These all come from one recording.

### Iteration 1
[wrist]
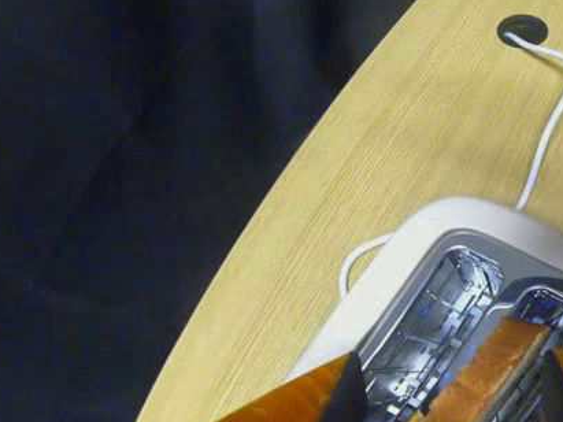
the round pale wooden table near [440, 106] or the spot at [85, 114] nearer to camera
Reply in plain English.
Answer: Comparing how far the round pale wooden table near [440, 106] and the spot at [85, 114] are from the camera, the nearer is the round pale wooden table near [440, 106].
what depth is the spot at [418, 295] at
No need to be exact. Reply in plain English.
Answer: In camera coordinates, the spot at [418, 295] has a depth of 0.18 meters.

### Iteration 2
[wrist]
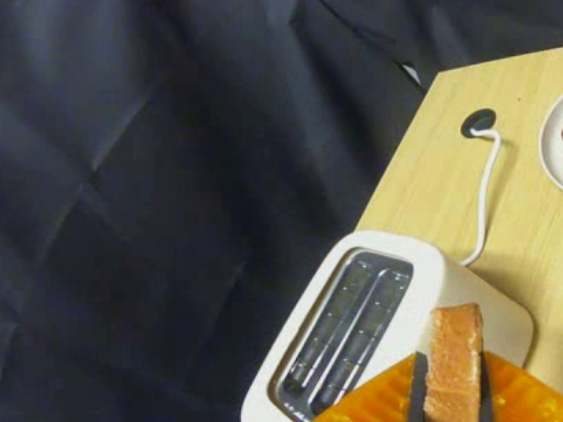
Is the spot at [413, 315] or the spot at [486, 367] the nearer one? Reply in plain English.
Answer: Between the spot at [413, 315] and the spot at [486, 367], the one more in the foreground is the spot at [486, 367].
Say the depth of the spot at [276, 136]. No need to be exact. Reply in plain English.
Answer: The camera is separated from the spot at [276, 136] by 1.00 meters.
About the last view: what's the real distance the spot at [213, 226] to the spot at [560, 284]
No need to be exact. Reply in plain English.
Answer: The distance from the spot at [213, 226] to the spot at [560, 284] is 0.74 meters.
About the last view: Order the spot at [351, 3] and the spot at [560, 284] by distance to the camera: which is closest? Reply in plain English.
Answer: Between the spot at [351, 3] and the spot at [560, 284], the one more in the foreground is the spot at [560, 284].
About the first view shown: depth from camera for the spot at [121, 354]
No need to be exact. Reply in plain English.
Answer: The camera sees the spot at [121, 354] at a depth of 0.84 meters.
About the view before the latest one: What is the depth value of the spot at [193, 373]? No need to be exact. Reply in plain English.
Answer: The range from the camera to the spot at [193, 373] is 0.43 meters.
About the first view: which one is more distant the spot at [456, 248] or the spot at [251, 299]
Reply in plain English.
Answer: Of the spot at [456, 248] and the spot at [251, 299], the more distant from the viewpoint is the spot at [251, 299].
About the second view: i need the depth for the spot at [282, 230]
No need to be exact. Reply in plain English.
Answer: The spot at [282, 230] appears at a camera distance of 1.04 meters.
